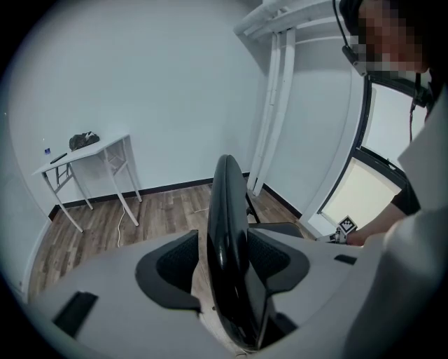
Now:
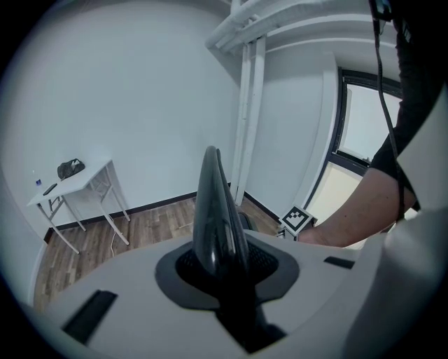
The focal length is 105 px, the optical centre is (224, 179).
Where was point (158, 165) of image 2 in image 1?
[178, 146]
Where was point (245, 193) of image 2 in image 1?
[264, 184]
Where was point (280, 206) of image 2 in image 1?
[300, 199]
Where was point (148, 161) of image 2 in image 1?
[167, 140]
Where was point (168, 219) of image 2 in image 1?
[182, 203]
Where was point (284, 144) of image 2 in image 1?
[311, 134]
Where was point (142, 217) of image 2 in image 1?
[155, 199]
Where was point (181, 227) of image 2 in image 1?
[196, 211]
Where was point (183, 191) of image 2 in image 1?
[199, 177]
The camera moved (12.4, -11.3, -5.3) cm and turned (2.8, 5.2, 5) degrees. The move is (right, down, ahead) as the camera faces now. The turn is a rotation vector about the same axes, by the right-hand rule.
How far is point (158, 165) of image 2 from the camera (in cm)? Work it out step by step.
Same point in image 1: (178, 146)
Lens distortion: too large to triangulate
Estimated depth: about 112.4 cm
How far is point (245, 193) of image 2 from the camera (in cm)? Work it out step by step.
Same point in image 1: (264, 184)
Lens distortion: small
Corrected for the turn = (264, 184) rotated by (-2.8, -5.2, -5) degrees = (254, 186)
Shift in x = 254 - 245 = 9 px, too small to triangulate
Estimated depth: about 163.0 cm
